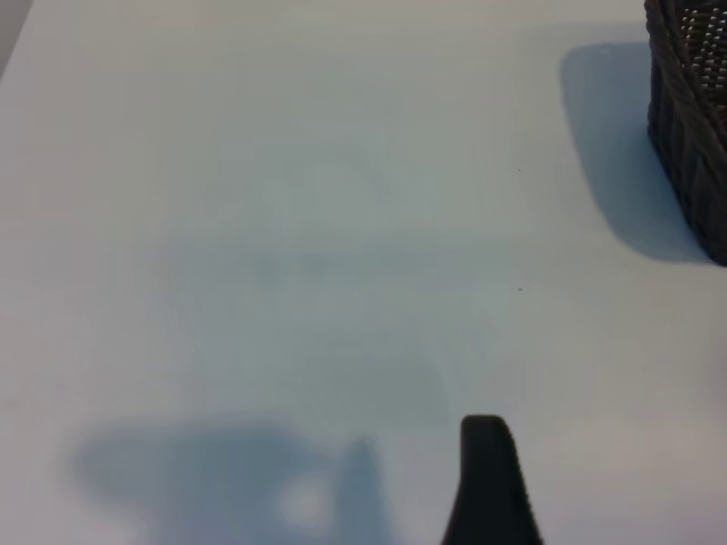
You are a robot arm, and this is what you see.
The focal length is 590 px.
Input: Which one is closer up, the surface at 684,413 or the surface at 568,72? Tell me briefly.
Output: The surface at 684,413 sits closer.
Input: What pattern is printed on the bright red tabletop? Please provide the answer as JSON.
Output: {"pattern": null, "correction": "The tabletop is not bright red; it is a pale, whitish-grey surface with no printed pattern visible."}
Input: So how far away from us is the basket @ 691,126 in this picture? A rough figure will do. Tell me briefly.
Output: Around 35 centimeters.
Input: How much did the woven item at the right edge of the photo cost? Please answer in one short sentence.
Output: Its price cannot be determined from the photo.
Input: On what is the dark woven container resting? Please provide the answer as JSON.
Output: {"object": "dark woven container", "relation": "on", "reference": "pale tabletop"}
